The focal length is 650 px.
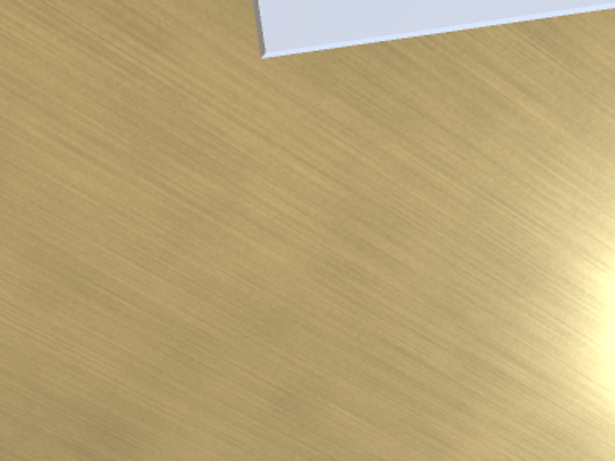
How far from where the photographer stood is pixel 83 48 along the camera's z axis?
0.385 ft

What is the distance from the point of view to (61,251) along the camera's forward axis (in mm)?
136

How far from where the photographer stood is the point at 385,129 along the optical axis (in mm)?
125

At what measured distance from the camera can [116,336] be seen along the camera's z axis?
0.477 ft

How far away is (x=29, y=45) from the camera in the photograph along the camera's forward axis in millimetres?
117

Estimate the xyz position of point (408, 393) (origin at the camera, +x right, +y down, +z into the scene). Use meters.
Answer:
(0.023, 0.038, 0.153)

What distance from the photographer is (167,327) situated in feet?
0.47

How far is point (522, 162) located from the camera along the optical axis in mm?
129

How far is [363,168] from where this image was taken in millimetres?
129

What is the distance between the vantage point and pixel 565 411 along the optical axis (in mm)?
155

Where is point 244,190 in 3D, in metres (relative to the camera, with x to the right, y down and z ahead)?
(-0.013, -0.008, 0.130)

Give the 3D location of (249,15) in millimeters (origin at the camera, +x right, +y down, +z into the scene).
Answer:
(-11, -39, 115)
